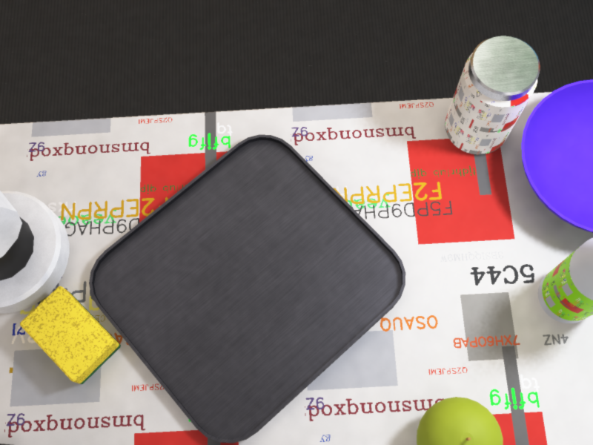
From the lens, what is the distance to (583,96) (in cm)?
79.6

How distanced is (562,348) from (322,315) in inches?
9.94

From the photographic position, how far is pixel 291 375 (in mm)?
735

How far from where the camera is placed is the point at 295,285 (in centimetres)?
76.6

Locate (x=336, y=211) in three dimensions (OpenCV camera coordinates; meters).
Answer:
(0.044, -0.012, 0.792)

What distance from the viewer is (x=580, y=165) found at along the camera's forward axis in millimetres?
801

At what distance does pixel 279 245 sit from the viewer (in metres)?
0.781

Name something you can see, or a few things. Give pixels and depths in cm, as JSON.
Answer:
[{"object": "tray", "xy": [246, 286], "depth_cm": 76.7}, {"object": "jar", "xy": [491, 94], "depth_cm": 68.9}, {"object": "sponge", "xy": [70, 335], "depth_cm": 72.8}]

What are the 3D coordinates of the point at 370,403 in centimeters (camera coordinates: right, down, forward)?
(7.6, 18.6, 72.6)

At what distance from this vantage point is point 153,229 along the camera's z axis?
0.791 metres

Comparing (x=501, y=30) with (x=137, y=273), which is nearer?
(x=137, y=273)

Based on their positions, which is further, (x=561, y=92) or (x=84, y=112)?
(x=84, y=112)

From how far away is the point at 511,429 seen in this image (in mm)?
714

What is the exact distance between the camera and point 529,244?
776mm

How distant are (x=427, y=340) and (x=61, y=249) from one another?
1.319 feet

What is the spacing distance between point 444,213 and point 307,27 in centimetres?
114.8

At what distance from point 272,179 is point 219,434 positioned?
282 millimetres

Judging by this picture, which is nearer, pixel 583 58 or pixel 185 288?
pixel 185 288
